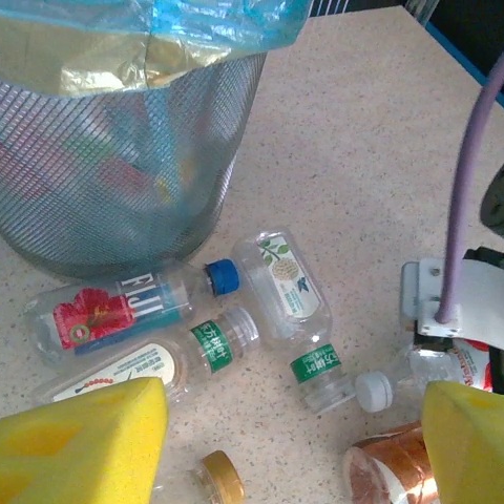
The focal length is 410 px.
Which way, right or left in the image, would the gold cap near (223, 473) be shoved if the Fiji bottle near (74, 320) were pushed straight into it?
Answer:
right
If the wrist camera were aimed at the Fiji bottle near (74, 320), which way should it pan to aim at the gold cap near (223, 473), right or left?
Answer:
right
